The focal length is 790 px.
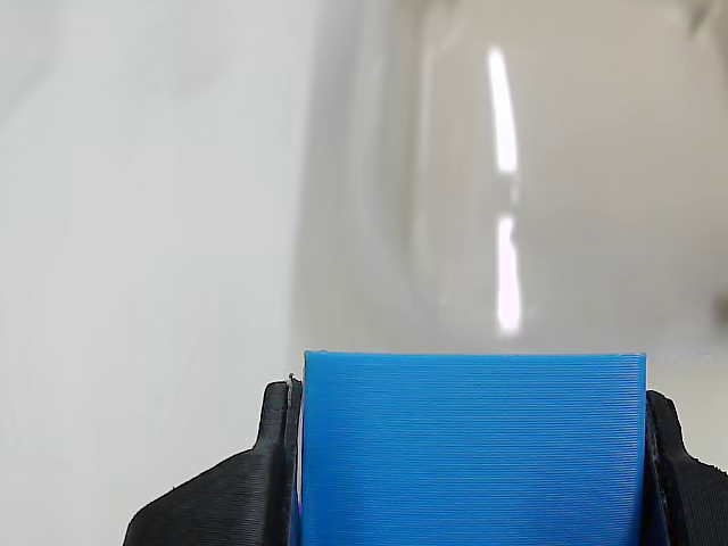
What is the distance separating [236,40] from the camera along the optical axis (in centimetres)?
31.6

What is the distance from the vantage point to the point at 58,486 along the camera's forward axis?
276mm

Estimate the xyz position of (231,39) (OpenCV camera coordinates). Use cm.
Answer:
(-6.6, -10.1, 31.6)

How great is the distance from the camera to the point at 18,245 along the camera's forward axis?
0.962 feet

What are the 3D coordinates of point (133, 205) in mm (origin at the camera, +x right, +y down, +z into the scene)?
(-101, -28, 300)

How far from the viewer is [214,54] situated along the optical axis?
315mm

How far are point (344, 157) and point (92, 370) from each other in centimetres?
13.1

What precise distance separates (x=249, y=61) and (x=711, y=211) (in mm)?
208

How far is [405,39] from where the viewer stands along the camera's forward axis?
0.321 metres

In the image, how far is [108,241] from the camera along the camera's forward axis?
297mm

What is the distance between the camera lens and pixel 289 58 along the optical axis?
0.316 metres

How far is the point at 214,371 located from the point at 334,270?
6.0 cm

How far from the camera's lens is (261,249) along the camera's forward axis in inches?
11.82

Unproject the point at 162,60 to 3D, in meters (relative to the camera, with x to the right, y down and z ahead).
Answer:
(-0.096, -0.092, 0.313)

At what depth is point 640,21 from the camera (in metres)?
0.327

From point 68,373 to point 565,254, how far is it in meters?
0.204

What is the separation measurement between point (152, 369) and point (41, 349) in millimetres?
49

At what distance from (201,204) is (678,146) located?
202 millimetres
